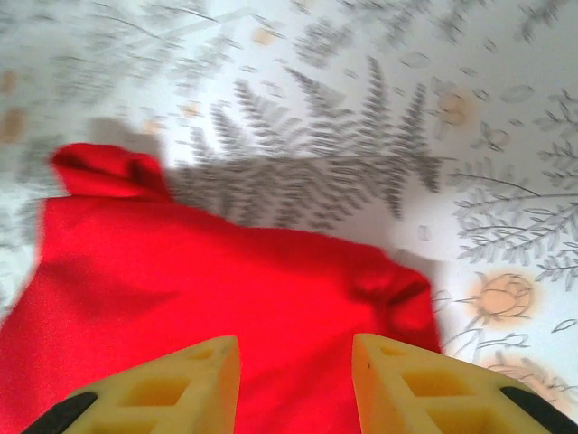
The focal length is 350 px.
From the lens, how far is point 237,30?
0.199 m

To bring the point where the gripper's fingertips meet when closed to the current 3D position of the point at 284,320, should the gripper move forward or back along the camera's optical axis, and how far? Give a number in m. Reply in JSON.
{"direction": "forward", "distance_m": 0.041}

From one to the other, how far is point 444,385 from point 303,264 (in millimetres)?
67

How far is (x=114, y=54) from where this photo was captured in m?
0.237

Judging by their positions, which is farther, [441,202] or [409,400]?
[441,202]

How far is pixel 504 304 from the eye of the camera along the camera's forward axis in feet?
0.459

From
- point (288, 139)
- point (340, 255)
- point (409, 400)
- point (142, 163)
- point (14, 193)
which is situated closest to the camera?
point (409, 400)

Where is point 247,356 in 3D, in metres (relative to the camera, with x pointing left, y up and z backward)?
(0.018, -0.056, -0.140)

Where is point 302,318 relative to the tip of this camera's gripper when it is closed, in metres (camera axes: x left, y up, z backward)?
(-0.003, -0.002, -0.038)

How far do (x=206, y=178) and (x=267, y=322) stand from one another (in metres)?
0.097

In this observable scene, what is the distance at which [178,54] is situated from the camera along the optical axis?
8.44 inches

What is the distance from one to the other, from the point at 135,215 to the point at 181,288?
0.048 metres

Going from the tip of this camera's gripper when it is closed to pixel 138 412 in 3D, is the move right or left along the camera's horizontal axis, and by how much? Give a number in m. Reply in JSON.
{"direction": "left", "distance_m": 0.027}

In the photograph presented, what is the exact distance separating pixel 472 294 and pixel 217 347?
0.366ft

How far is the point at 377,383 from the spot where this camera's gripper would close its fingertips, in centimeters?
2.9

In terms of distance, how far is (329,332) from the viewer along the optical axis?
0.129 m

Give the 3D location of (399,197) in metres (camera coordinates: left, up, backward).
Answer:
(-0.049, 0.009, -0.159)

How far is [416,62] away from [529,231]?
8.7 cm

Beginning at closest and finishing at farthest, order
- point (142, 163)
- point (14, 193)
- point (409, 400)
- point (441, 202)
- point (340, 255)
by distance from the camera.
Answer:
point (409, 400) < point (340, 255) < point (441, 202) < point (142, 163) < point (14, 193)

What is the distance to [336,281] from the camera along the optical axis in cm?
12.5

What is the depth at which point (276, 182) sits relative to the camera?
18.3 centimetres

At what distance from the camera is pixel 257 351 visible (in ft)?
0.456

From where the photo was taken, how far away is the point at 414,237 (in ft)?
0.508

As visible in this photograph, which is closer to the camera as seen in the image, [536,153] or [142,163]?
[536,153]

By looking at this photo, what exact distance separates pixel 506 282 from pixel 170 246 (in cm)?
14.2

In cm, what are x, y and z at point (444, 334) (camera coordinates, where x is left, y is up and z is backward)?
(-6.5, -4.9, -14.8)

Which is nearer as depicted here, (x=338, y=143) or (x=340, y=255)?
(x=340, y=255)
